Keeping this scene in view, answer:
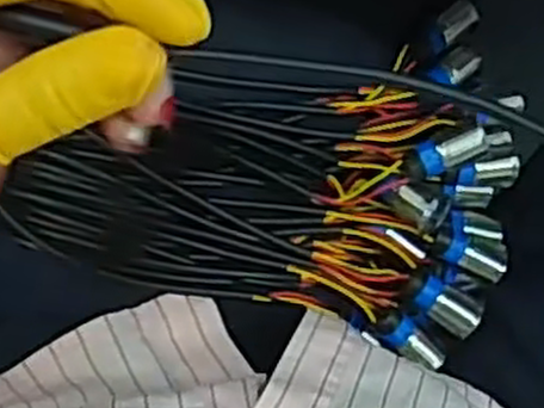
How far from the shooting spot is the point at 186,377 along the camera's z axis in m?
0.390

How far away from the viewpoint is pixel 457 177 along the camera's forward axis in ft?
1.357

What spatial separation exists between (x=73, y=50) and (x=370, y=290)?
0.228m

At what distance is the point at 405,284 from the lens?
1.364 feet

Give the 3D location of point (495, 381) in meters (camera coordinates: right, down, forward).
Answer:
(0.101, 0.080, 0.420)

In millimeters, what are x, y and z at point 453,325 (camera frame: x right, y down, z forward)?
(80, 53, 413)

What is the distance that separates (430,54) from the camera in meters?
0.417

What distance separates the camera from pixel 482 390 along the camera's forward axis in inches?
16.55

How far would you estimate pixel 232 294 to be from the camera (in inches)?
15.95

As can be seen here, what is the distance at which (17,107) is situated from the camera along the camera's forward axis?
0.745 ft

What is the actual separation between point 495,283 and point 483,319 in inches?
0.68

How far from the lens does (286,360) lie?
374 millimetres

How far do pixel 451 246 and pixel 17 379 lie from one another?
0.635 feet

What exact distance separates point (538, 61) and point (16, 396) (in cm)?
35.5

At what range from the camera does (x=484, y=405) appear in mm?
414

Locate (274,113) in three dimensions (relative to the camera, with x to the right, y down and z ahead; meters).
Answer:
(0.001, -0.038, 0.400)

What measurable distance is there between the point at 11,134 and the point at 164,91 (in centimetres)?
3.9
